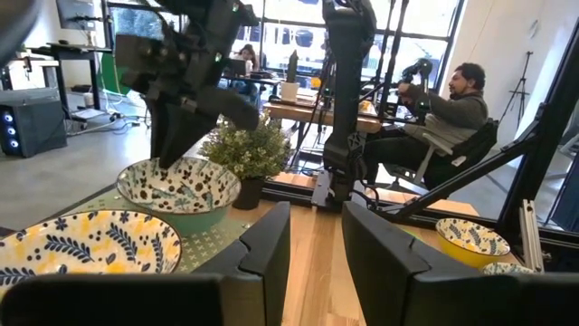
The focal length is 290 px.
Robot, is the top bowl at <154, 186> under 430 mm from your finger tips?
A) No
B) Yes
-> B
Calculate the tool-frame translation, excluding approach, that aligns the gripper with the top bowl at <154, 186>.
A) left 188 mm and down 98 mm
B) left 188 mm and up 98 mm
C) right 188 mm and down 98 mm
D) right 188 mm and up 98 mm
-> A
